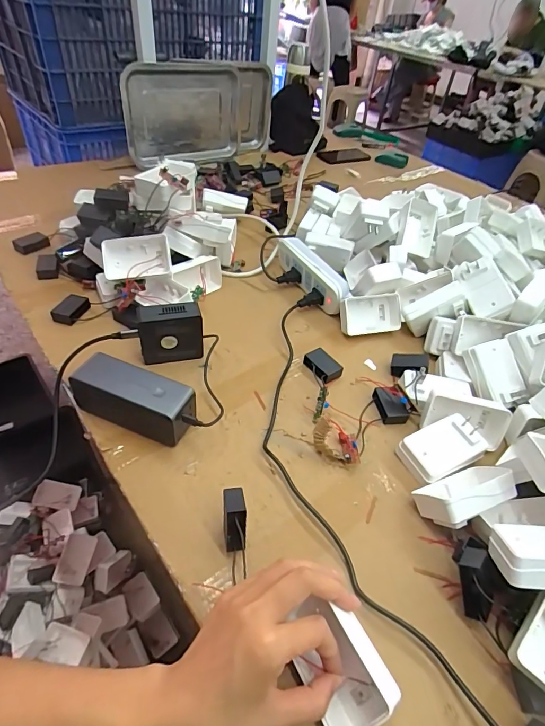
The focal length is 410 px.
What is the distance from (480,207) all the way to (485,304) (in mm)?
253

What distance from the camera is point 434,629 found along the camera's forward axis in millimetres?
342

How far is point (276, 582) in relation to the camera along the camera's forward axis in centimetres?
29.2

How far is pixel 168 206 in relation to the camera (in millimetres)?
602

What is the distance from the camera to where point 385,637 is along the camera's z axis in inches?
13.12

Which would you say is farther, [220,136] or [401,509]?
[220,136]

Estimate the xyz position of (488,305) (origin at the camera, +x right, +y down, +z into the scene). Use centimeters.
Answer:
(29.4, -7.8, 55.3)

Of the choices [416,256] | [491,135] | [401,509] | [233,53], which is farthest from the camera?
[491,135]

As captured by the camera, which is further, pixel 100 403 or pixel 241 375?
pixel 241 375

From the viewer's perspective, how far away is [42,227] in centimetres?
72.8

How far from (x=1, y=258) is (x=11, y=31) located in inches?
31.34

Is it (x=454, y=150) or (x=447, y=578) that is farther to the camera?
(x=454, y=150)

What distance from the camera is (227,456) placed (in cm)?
44.2

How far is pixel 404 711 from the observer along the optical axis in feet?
0.995

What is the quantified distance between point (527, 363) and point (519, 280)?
180mm

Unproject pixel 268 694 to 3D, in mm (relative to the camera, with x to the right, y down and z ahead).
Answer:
(-3, 214, 262)

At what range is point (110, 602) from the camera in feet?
2.675

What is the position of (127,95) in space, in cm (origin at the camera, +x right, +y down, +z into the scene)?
(-31.5, -58.2, 88.5)

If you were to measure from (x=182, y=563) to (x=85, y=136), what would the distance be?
108.2 cm

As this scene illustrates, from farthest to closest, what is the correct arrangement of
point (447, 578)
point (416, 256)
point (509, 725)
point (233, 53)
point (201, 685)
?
point (233, 53), point (416, 256), point (447, 578), point (509, 725), point (201, 685)

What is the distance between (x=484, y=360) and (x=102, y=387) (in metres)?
0.456

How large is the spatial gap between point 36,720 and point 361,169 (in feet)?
3.904

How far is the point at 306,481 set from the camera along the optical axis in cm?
43.1
